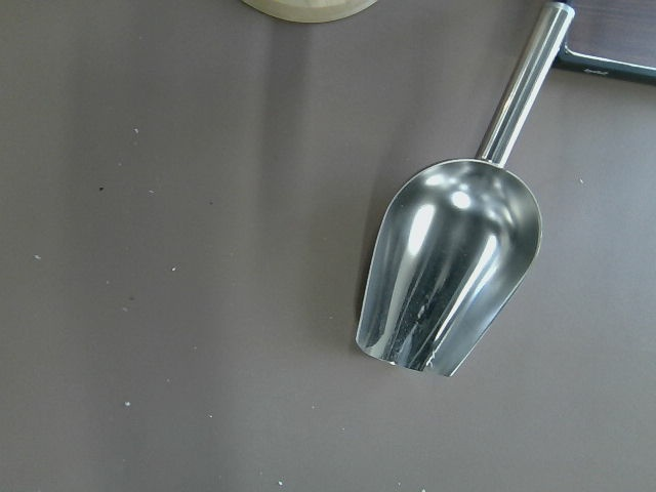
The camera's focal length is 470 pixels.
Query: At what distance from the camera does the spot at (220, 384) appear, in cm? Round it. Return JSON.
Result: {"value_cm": 32}
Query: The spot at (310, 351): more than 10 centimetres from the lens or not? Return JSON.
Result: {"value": true}
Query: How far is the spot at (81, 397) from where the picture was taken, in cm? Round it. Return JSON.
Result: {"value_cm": 31}
